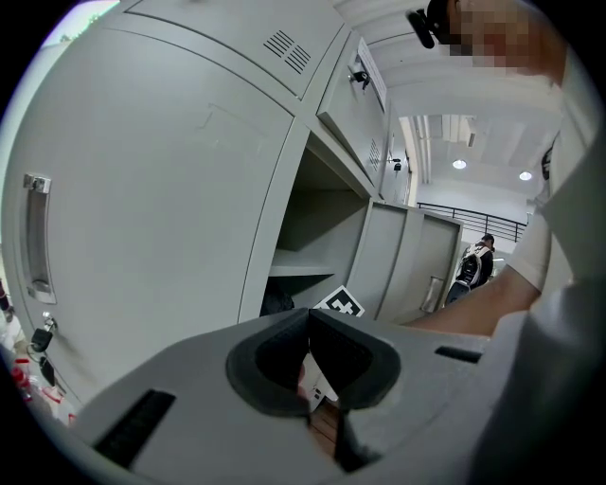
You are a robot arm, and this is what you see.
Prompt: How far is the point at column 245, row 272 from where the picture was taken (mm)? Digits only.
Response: 149

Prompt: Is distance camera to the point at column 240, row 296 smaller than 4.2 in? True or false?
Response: False

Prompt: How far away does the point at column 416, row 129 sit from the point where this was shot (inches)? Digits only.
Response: 112.4

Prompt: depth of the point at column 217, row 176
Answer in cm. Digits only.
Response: 10.8

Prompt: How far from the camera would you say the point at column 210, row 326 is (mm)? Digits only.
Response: 128

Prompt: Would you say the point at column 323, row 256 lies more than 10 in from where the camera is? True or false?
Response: True

